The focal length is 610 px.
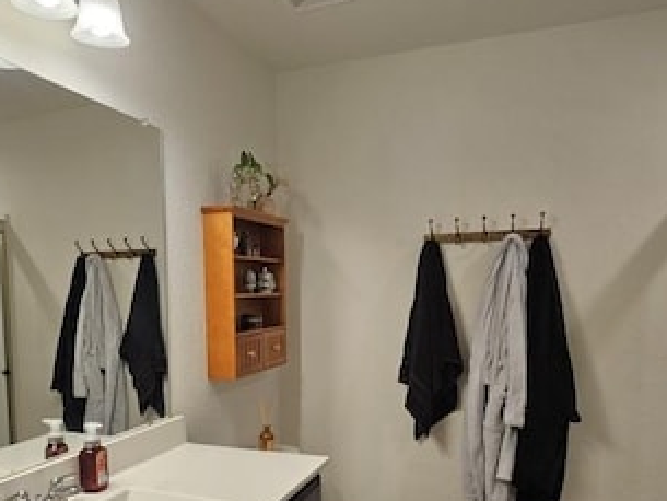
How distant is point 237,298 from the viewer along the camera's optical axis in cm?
243

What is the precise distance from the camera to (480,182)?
9.10 feet

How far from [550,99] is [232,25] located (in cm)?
134

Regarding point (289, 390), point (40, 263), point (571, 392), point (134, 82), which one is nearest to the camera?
point (40, 263)

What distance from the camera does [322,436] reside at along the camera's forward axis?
2.94 meters

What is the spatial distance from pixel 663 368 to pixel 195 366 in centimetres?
187

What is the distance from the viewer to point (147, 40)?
215cm

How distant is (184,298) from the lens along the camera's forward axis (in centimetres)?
223

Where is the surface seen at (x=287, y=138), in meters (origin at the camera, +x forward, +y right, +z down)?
(3.09, -0.24, -0.52)

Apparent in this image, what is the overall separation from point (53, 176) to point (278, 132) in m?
1.53

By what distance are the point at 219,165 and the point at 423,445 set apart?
155cm

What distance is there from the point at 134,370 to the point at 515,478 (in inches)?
64.7

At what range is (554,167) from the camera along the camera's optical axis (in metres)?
2.69

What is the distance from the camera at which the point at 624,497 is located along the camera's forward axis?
2489 millimetres

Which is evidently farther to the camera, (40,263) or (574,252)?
(574,252)

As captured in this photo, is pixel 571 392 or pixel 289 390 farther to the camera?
pixel 289 390

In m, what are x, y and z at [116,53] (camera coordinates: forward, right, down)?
(1.98, -0.68, -0.59)

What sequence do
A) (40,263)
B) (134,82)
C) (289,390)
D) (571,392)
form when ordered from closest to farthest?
(40,263), (134,82), (571,392), (289,390)

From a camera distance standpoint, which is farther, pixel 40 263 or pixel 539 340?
pixel 539 340

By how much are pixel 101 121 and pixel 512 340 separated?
1.76 m

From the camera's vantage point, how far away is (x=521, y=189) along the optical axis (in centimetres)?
272

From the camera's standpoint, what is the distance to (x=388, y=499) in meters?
2.78

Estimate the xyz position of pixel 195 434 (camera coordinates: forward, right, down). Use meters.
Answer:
(2.24, -0.54, 0.72)
